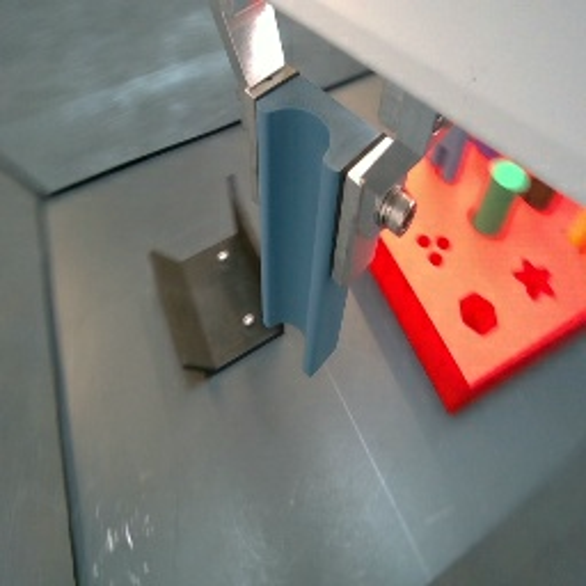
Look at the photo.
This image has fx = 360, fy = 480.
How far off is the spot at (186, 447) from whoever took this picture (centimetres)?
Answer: 33.0 centimetres
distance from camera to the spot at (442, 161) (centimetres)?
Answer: 41.0 centimetres
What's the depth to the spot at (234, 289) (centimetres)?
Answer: 40.1 centimetres
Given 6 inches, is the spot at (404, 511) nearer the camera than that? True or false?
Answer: false
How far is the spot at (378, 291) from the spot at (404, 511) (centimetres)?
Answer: 17.4 centimetres
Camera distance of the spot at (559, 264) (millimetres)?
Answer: 353 millimetres
